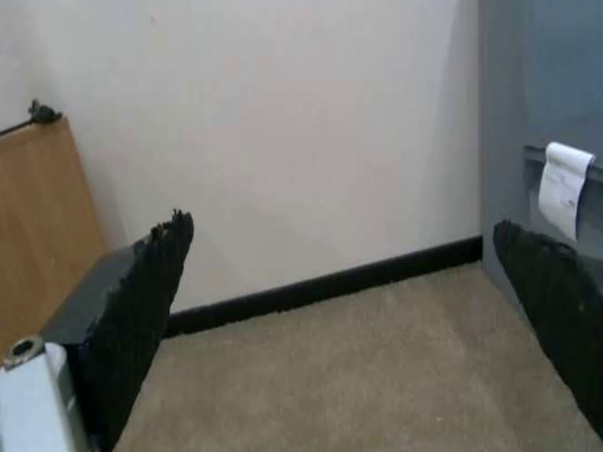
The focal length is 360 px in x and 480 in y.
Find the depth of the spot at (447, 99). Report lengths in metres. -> Somewhere near 0.784 metres.
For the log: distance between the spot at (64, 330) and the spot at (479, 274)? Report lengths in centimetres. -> approx 91.3 centimetres
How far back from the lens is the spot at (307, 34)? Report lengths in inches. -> Estimated at 29.1 inches.
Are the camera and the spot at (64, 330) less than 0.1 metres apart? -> yes
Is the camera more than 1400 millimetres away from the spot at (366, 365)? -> no
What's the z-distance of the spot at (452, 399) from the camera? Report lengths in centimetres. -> The depth is 60.6 centimetres.
